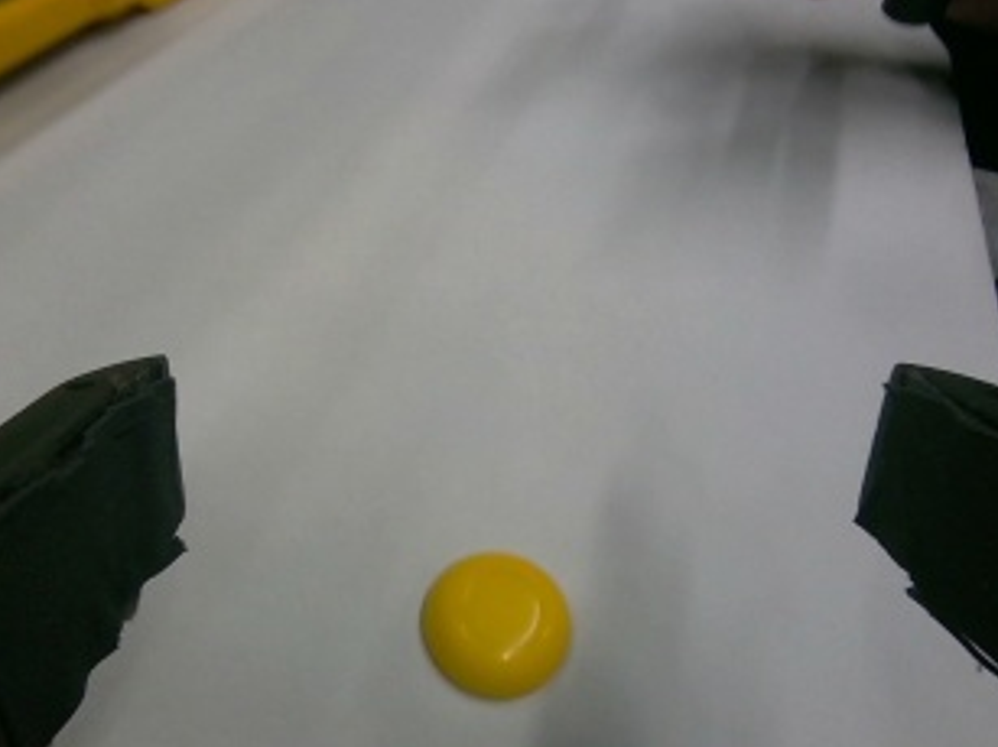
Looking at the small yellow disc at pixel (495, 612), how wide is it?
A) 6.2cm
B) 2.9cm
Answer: B
